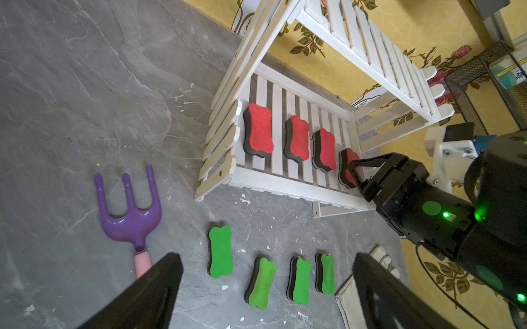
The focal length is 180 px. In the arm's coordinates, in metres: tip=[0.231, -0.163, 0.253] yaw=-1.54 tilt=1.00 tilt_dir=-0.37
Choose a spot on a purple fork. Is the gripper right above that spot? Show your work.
Purple fork: at (130, 227)
Where the gripper would land: (182, 252)
Offset right in the picture ≈ -0.075 m
Offset up in the picture ≈ 0.030 m
Picture right, in the arm's axes = (cos(yaw), sin(yaw)) = (cos(-1.54), sin(-1.54)) = (0.031, -1.000)
Picture up, in the arm's axes = (-sin(yaw), cos(yaw)) = (1.000, 0.031)
Move = offset right · picture right + offset up · picture up = -0.075 · (0.031, -1.000) + 0.030 · (1.000, 0.031) = (0.028, 0.076) m
Target = tip + move = (0.231, -0.163) + (0.028, 0.076) = (0.259, -0.087) m
Length of the move = √(0.028² + 0.076²) = 0.081 m
Lined up (within 0.02 m)? 0.081 ≥ 0.02, so no
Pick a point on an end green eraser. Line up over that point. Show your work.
End green eraser: at (324, 283)
Where the gripper would land: (182, 252)
Offset right in the picture ≈ 0.288 m
Offset up in the picture ≈ -0.061 m
Picture right, in the arm's axes = (cos(yaw), sin(yaw)) = (cos(-1.54), sin(-1.54)) = (0.031, -1.000)
Picture up, in the arm's axes = (-sin(yaw), cos(yaw)) = (1.000, 0.031)
Move = offset right · picture right + offset up · picture up = 0.288 · (0.031, -1.000) + (-0.061) · (1.000, 0.031) = (-0.052, -0.290) m
Target = tip + move = (0.231, -0.163) + (-0.052, -0.290) = (0.179, -0.453) m
Length of the move = √((-0.052)² + (-0.290)²) = 0.295 m
Lined up already (within 0.02 m)? 0.295 ≥ 0.02, so no
